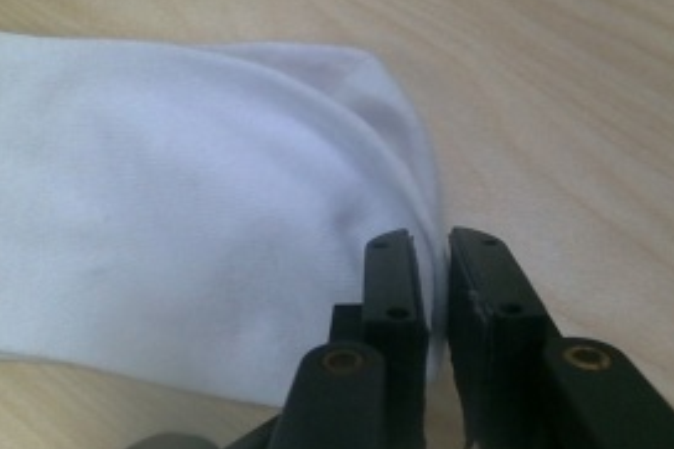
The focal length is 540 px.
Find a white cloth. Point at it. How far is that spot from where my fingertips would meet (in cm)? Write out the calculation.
Where the fingertips would meet: pixel (425, 274), depth ≈ 11.2 cm
White cloth: pixel (130, 197), depth ≈ 12.9 cm
Forward = object depth − fingertip depth = 12.9 − 11.2 = 1.7 cm
Right of the fingertips ≈ -7.0 cm
Down from the fingertips ≈ -1.7 cm
Distance = √(forward² + right² + down²) = √(1.7² + (-7.0)² + (-1.7)²) = 7.4 cm
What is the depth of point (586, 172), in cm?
13.5
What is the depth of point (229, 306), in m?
0.12
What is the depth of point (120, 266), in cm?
12.8
